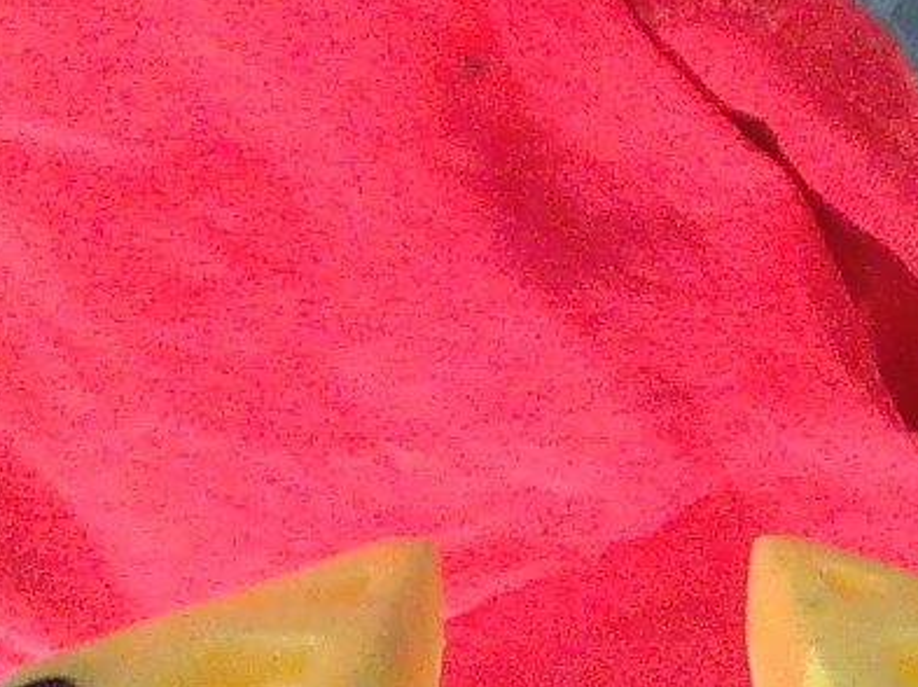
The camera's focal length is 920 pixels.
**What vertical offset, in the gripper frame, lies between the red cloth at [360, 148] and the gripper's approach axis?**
Up 31 mm

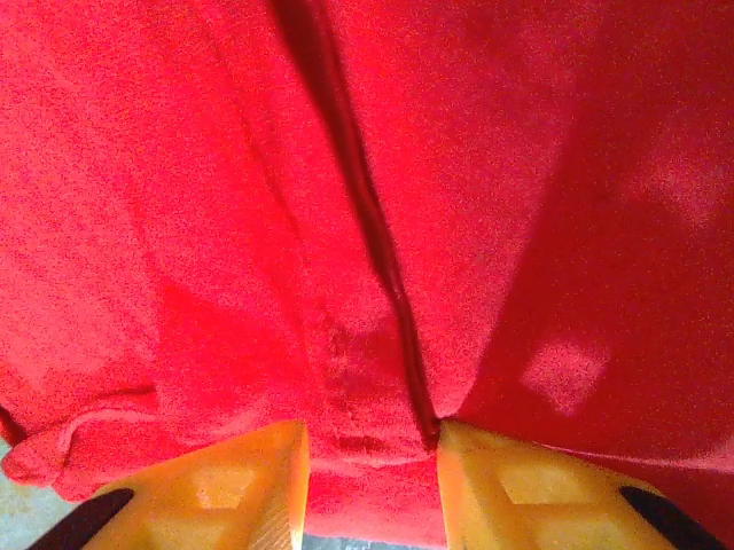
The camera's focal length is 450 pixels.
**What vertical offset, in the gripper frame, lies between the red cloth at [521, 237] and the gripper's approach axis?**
Up 44 mm

